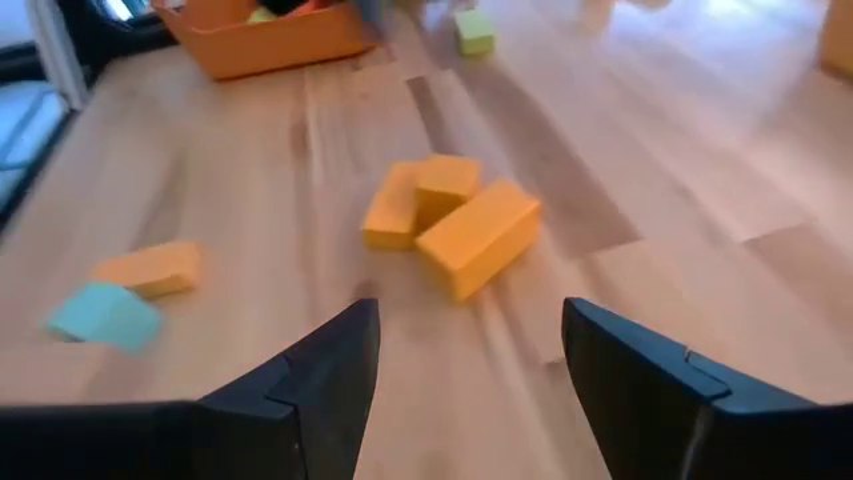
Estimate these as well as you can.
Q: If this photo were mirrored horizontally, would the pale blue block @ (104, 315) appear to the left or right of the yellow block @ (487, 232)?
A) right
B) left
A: A
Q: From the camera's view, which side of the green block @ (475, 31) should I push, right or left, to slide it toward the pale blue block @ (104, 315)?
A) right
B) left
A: A
